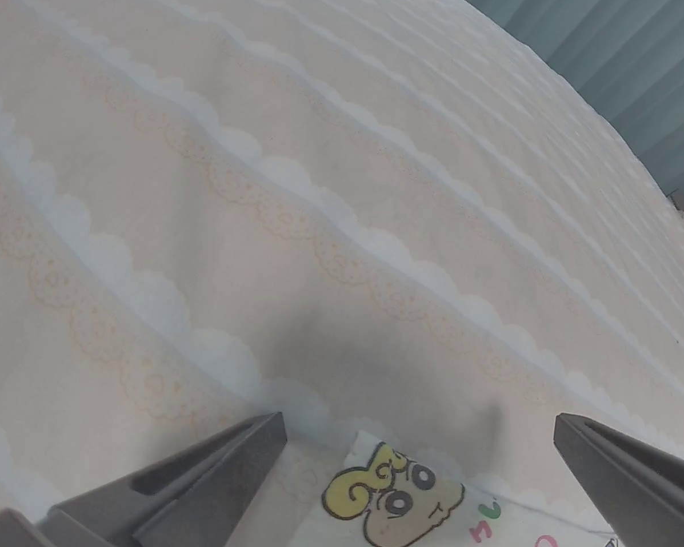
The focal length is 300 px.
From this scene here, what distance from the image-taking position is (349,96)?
17.9 centimetres

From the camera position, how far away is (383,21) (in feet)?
0.911

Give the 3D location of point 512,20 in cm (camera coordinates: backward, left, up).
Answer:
(-77.8, -57.1, 96.4)

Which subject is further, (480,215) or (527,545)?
(480,215)

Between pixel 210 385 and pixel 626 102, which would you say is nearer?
pixel 210 385

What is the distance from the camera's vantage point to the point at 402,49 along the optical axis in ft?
0.817

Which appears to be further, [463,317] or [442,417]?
[463,317]

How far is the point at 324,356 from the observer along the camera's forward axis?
0.102 meters

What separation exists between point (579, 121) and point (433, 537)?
68.8cm

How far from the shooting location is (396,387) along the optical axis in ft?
0.337

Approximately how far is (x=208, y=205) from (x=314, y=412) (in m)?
0.085

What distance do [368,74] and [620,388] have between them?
11.78 inches

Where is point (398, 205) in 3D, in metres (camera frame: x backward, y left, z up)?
(-0.147, -0.028, 0.034)

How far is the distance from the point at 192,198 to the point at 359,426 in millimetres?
104

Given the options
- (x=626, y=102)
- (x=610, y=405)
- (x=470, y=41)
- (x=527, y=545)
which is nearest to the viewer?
(x=527, y=545)

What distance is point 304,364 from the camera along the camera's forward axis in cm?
9.9

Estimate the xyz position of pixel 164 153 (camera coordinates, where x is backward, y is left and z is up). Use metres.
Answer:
(-0.120, 0.079, 0.050)

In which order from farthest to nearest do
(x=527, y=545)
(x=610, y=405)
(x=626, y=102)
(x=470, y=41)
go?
(x=626, y=102) > (x=470, y=41) > (x=610, y=405) > (x=527, y=545)

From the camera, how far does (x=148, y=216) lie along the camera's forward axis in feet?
0.349

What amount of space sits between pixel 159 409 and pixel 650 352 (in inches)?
13.70

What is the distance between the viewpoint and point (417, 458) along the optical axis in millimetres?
91

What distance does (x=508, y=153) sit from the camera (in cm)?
22.3

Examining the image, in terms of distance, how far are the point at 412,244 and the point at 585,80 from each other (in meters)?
1.309
